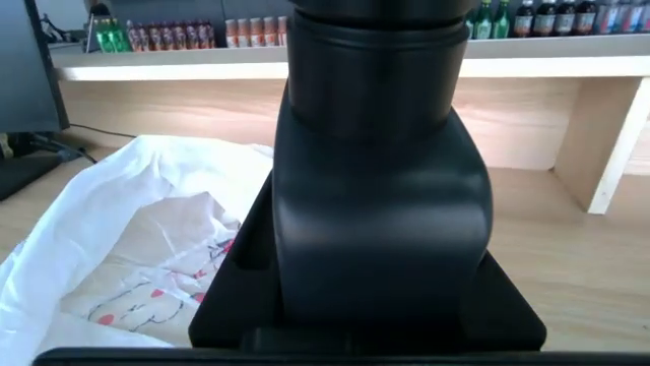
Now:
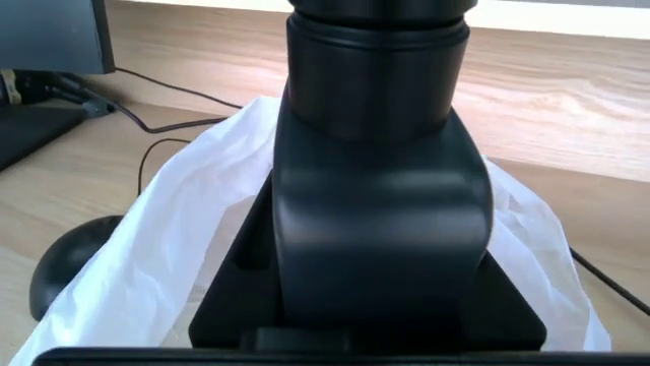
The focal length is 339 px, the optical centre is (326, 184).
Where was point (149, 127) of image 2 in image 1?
hidden
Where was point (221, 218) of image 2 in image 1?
[132, 212]
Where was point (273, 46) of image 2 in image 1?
[188, 94]
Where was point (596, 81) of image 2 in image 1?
hidden
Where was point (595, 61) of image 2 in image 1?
hidden
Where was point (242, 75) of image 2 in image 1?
[171, 117]
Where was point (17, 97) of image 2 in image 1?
[10, 151]
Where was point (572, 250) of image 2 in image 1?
hidden
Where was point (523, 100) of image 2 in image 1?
hidden
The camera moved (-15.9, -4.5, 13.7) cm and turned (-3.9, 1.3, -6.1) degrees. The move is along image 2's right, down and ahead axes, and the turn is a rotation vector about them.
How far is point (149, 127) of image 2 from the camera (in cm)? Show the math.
Match in image 1: hidden, so can't triangulate
Estimated depth: about 44.6 cm
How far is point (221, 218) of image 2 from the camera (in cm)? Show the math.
Match in image 1: (132, 212)
Lens distortion: small
Without the rotation = (132, 212) rotated by (3.9, -1.3, 6.1) degrees = (121, 168)
Parallax in x = 121 - 221 = -100 px
Pixels from centre = 121 - 326 = -205 px
Depth = (focal length * move right - pixels from centre * move ahead) / parallax = (339 * (-15.9) - (-205) * 13.7) / (-100) = (-5390.1 - (-2808.5)) / (-100) = -2581.6 / (-100) = 25.8 cm
